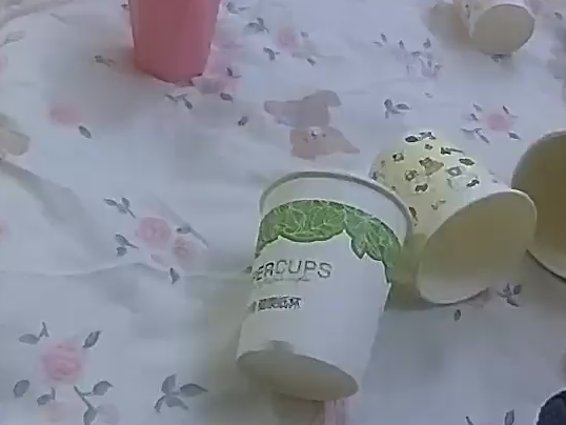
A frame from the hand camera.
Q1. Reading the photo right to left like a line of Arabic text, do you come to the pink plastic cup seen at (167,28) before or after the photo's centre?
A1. After.

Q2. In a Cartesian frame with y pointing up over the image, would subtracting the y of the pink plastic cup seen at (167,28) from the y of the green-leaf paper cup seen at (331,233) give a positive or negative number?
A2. Negative.

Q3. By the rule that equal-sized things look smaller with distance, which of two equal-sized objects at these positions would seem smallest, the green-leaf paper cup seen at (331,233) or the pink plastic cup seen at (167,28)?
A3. The pink plastic cup.

